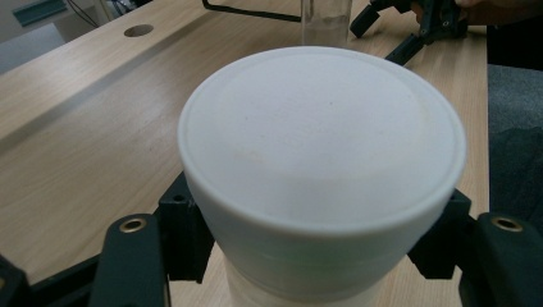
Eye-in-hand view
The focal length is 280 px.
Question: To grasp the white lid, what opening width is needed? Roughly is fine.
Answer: Approximately 65 mm.

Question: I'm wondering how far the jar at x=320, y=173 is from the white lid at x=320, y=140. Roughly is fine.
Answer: Straight line: 9 mm.

